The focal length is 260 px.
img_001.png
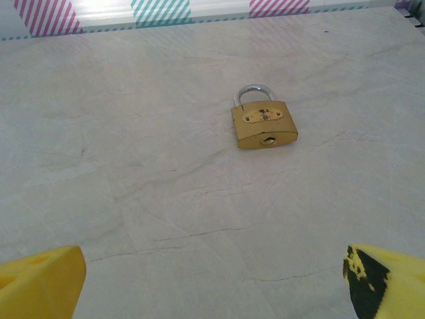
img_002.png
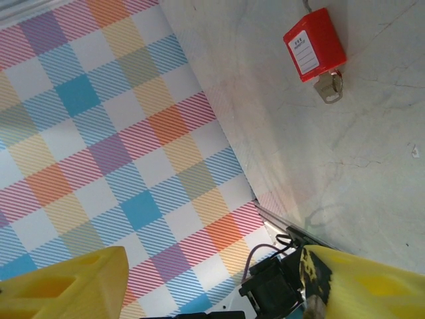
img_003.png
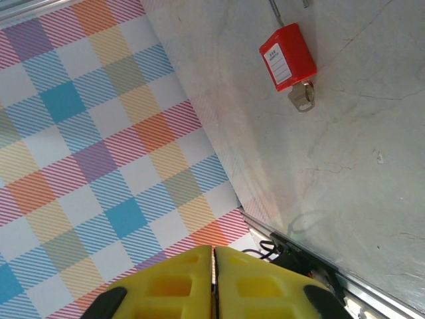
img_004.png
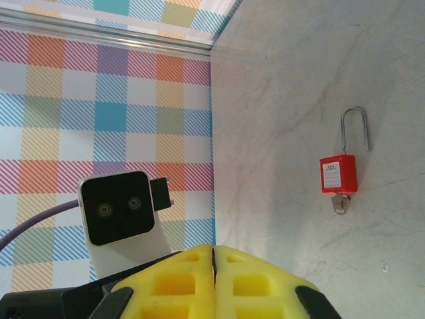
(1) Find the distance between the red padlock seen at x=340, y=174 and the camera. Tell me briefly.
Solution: Its depth is about 31.0 cm.
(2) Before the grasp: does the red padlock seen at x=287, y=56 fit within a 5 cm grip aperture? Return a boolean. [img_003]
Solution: True
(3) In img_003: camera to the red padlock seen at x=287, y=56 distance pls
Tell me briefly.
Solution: Around 21.4 cm.
